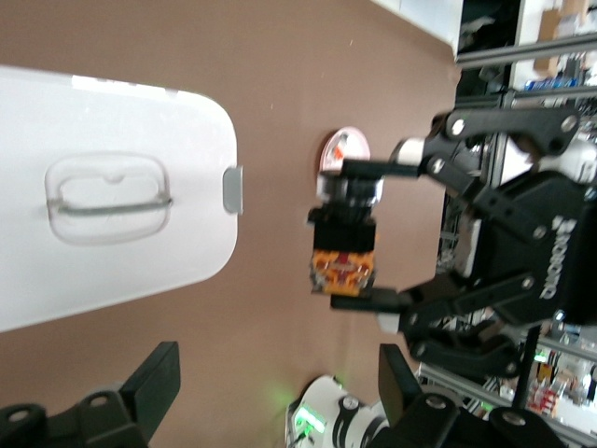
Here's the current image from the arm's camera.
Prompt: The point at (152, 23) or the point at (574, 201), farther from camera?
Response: the point at (152, 23)

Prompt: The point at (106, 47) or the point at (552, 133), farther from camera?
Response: the point at (106, 47)

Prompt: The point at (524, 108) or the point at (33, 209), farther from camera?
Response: the point at (33, 209)

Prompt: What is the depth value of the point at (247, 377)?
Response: 780mm

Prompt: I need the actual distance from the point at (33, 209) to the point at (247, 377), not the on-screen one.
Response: 577mm

